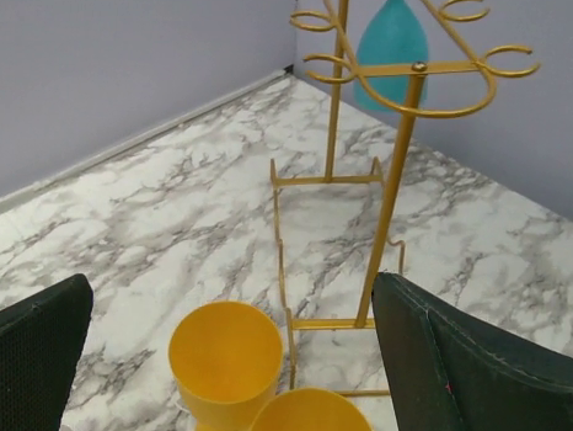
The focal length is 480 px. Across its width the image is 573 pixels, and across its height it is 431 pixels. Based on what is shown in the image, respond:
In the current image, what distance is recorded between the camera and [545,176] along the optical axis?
75.1cm

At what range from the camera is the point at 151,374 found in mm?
499

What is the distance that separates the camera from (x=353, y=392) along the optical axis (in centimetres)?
49.9

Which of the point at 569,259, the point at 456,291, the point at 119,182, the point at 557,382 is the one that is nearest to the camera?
the point at 557,382

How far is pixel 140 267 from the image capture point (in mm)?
600

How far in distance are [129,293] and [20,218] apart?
0.723 ft

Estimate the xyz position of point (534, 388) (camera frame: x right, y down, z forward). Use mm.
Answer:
(34, 24, 67)

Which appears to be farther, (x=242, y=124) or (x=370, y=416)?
(x=242, y=124)

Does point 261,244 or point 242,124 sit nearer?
point 261,244

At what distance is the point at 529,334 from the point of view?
1.854 ft

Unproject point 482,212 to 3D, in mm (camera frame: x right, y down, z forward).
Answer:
(281, -4, 711)

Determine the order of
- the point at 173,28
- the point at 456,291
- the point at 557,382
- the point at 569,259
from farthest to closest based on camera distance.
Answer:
the point at 173,28, the point at 569,259, the point at 456,291, the point at 557,382

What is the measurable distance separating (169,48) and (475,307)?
1.944 feet

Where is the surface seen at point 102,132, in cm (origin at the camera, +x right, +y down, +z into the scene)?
(-29.7, -13.4, 76.0)

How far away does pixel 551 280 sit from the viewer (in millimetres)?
626

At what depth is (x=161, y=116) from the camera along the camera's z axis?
83.2 cm

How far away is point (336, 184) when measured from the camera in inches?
29.06

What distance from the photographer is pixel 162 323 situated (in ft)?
1.788

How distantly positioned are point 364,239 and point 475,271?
14.5 centimetres

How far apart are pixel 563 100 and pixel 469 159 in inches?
6.92

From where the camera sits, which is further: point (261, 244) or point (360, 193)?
point (360, 193)

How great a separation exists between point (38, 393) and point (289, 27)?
94.3 centimetres

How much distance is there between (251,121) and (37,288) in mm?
451
